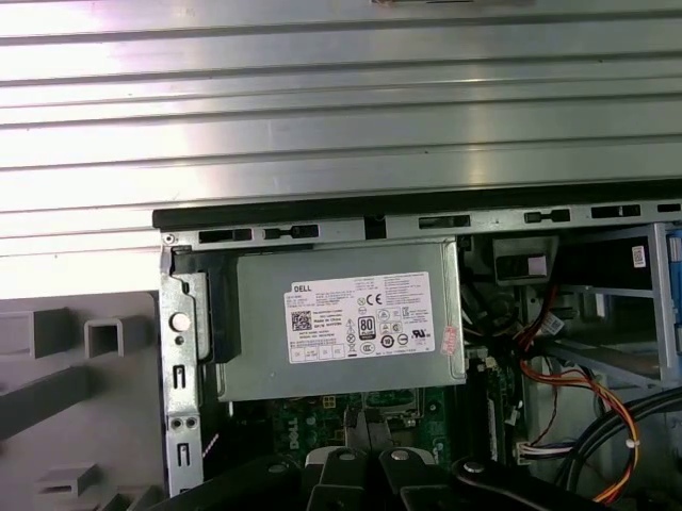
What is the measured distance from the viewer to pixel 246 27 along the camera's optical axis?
0.389 meters

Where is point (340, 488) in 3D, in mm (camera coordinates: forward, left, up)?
(91, 0, -49)

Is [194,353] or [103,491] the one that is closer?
[194,353]

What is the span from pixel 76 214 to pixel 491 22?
425 millimetres

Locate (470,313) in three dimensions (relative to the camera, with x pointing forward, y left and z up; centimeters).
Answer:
(36.2, -11.1, -4.5)

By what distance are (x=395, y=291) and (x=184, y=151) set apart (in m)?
0.262

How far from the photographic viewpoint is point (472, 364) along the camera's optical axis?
360mm

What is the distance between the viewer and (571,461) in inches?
12.06

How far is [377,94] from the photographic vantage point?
390 mm

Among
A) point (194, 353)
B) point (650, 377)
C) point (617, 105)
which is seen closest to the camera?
point (194, 353)

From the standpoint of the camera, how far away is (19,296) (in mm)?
375

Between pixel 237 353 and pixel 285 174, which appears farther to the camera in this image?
pixel 285 174

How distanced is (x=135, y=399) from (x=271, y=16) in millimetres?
370

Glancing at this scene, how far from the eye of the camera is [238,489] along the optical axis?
90mm

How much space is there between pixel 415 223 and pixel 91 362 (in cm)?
32.0

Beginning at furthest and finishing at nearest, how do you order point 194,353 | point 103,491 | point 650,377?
point 103,491 > point 650,377 > point 194,353

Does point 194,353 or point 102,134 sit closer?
point 194,353

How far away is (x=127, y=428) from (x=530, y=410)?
0.355 metres

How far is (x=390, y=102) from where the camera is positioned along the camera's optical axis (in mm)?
390

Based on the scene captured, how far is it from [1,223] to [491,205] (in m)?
0.418

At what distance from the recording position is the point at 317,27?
0.391m

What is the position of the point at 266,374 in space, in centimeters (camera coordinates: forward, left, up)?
(22.1, 3.9, -6.0)

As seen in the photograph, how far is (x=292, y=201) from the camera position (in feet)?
0.714
